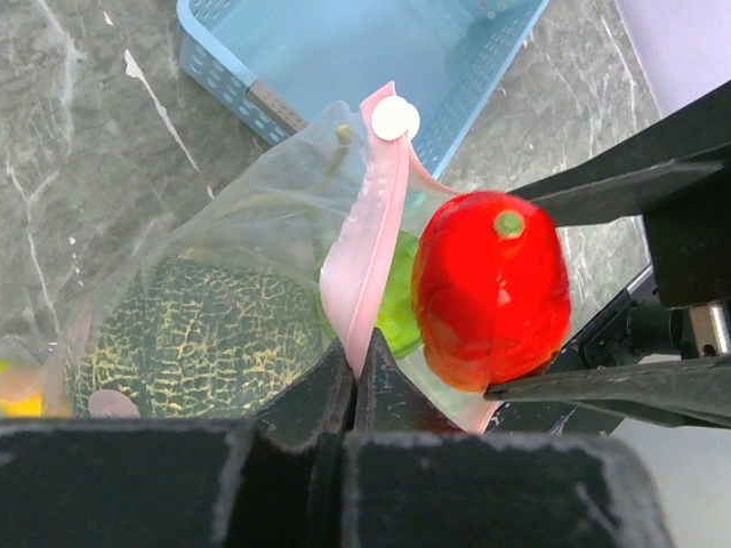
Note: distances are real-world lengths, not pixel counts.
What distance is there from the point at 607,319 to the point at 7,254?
0.580 metres

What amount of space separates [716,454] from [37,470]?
2.760 feet

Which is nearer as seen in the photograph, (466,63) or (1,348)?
(1,348)

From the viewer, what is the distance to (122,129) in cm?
36.6

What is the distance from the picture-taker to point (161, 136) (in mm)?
377

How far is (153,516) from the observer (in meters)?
0.031

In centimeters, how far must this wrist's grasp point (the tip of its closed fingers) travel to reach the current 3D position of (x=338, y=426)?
7.1

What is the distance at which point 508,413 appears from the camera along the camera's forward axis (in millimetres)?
499

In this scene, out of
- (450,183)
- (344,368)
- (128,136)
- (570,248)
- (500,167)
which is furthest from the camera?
(570,248)

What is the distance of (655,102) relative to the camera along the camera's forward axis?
66.4cm

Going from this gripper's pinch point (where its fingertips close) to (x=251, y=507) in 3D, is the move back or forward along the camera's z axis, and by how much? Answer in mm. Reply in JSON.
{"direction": "back", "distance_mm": 112}

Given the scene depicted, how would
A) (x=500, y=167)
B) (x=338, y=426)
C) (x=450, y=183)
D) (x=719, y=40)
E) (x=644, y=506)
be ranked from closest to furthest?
(x=644, y=506) < (x=338, y=426) < (x=450, y=183) < (x=500, y=167) < (x=719, y=40)

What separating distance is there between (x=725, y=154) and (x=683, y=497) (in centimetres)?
66.3

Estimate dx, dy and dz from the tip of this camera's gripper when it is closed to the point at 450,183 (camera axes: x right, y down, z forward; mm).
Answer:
(86, -110, 345)

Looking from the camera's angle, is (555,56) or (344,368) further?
(555,56)

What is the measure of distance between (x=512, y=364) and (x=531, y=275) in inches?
1.25

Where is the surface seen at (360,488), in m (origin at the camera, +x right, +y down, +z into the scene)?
(0.000, 0.014, 0.031)

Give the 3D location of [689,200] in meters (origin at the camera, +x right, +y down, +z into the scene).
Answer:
(0.114, -0.026, 0.167)

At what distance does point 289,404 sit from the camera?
8.7 cm

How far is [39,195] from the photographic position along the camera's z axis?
0.340 m

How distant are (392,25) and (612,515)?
51.4 cm

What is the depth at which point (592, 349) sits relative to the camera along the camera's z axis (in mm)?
554

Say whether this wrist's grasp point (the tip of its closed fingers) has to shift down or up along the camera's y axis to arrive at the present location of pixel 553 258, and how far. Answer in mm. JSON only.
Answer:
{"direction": "up", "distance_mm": 22}

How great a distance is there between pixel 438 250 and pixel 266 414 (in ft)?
0.200

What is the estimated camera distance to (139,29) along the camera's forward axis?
0.377 m

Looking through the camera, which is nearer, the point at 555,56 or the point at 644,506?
the point at 644,506

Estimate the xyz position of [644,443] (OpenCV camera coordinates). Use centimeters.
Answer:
(34.6, 21.0, 59.0)
